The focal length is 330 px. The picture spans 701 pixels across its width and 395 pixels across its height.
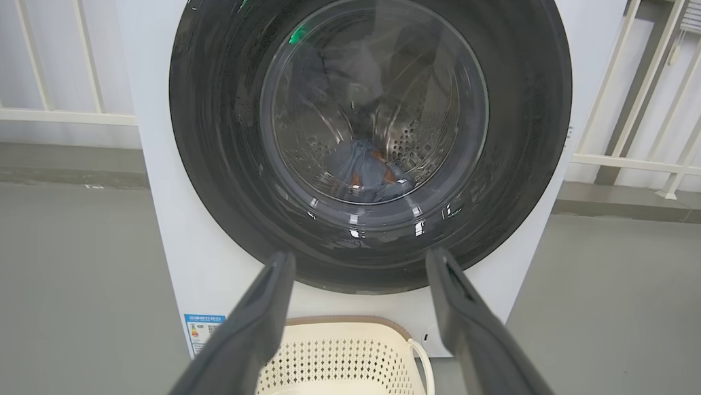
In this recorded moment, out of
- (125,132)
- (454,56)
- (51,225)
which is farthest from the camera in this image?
(125,132)

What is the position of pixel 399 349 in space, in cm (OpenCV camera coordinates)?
(7.9, 24.5, 52.7)

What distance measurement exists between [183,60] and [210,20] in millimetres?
49

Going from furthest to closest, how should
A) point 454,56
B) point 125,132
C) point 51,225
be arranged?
point 125,132 → point 51,225 → point 454,56

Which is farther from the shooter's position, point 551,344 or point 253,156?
point 551,344

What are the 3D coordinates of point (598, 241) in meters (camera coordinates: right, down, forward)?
(0.877, 0.155, 1.106)

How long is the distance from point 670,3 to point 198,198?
167.0 cm

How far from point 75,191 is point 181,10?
3.713 ft

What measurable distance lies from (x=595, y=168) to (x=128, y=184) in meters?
1.905

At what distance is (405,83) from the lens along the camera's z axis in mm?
435

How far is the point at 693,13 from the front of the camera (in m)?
1.048

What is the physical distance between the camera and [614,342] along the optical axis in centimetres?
68.5

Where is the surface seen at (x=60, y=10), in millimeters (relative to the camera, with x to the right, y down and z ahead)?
(-890, -575, 1016)

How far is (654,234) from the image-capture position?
45.99 inches

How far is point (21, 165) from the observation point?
44.14 inches

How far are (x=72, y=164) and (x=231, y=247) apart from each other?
3.427 feet

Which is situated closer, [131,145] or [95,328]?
[95,328]

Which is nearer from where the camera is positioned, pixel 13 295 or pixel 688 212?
pixel 13 295

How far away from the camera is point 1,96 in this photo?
1.136m

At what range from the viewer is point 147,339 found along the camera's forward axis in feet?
2.107

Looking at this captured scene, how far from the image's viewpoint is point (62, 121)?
3.805ft

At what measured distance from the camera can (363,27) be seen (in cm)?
38.2

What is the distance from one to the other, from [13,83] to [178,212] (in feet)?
3.910
